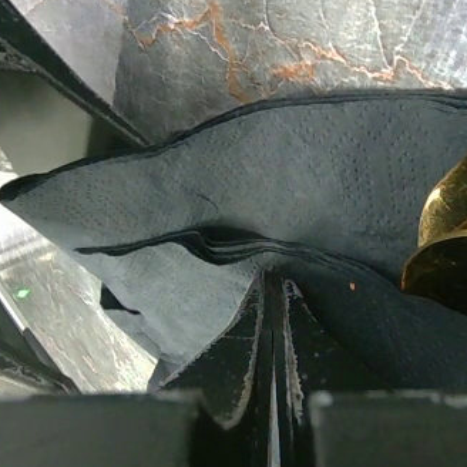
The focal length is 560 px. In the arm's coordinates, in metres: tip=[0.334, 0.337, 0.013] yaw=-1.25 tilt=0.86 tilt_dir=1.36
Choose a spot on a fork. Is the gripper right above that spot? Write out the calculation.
Fork: at (462, 200)
Going straight down, the gripper lands at: (290, 284)
Gap right in the image ≈ 0.050 m
Gap up in the image ≈ 0.046 m
Image right, in the arm's axes = (cos(yaw), sin(yaw)) = (cos(-1.25), sin(-1.25)) = (0.315, -0.949)
Image up, in the arm's axes = (-sin(yaw), cos(yaw)) = (0.949, 0.315)
Move = gap right × image right + gap up × image up = 0.050 × (0.315, -0.949) + 0.046 × (0.949, 0.315) = (0.059, -0.033) m
Goal = tip + move = (0.334, 0.337) + (0.059, -0.033) = (0.393, 0.304) m
Distance to move = √(0.059² + (-0.033)²) = 0.068 m
Lined up (within 0.02 m)? 0.068 ≥ 0.02, so no
